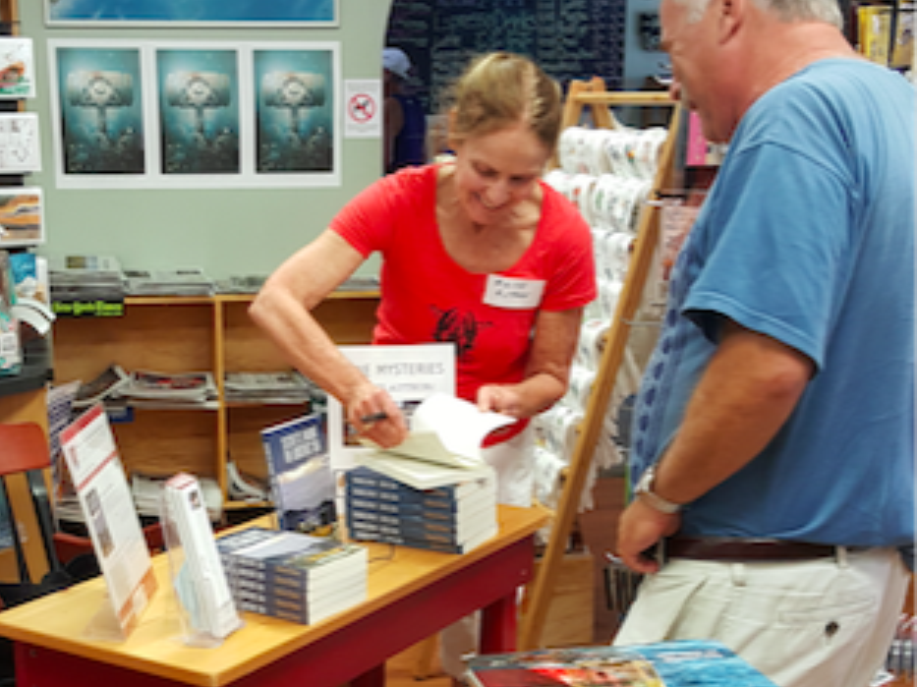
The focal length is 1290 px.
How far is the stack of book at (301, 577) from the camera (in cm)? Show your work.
Edge pixels: (220, 560), (368, 586)
Physical size ≈ 24.1 cm
Apparent size = √((368 − 220)² + (586 − 560)²) = 150 px
Depth = focal length × physical size / apparent size = 1290 × 24.1 / 150 = 207.3 cm
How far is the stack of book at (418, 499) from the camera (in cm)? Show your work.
Edge pixels: (342, 495), (497, 514)
Physical size ≈ 28.7 cm
Apparent size = √((497 − 342)² + (514 − 495)²) = 156 px
Depth = focal length × physical size / apparent size = 1290 × 28.7 / 156 = 237.3 cm
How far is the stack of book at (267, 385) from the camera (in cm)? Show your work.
Edge pixels: (224, 387), (309, 387)
Physical size ≈ 35.2 cm
Apparent size = 309 − 224 = 85 px
Depth = focal length × physical size / apparent size = 1290 × 35.2 / 85 = 534.2 cm
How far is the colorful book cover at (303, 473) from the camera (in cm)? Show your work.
Edge pixels: (292, 419), (310, 532)
Physical size ≈ 20.5 cm
Apparent size = √((310 − 292)² + (532 − 419)²) = 114 px
Depth = focal length × physical size / apparent size = 1290 × 20.5 / 114 = 232.0 cm
